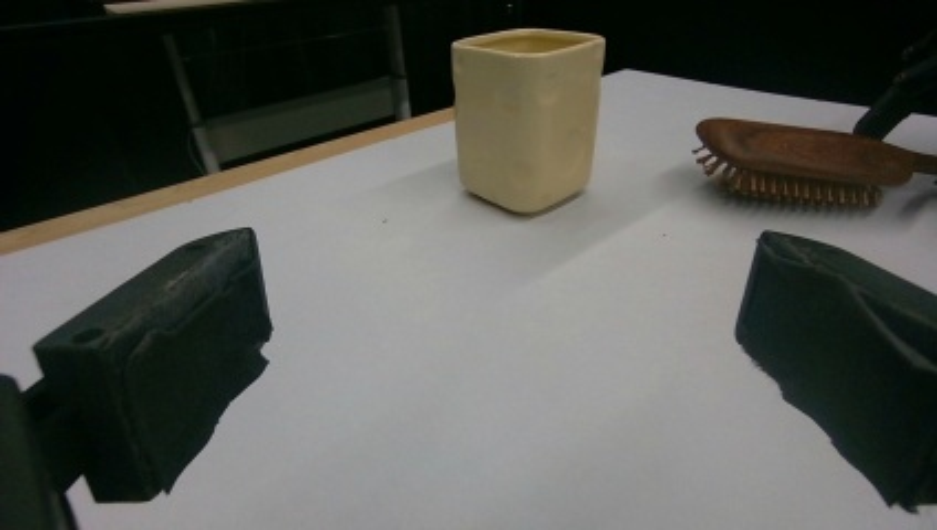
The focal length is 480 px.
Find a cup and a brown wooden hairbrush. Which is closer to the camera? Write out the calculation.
Cup: at (524, 71), depth ~ 28.3 cm
Brown wooden hairbrush: at (778, 162), depth ~ 31.9 cm
Compare the depths: 28.3 < 31.9
Closer to the camera: cup
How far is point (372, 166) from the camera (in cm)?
44.0
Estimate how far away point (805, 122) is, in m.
0.481
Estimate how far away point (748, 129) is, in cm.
34.2
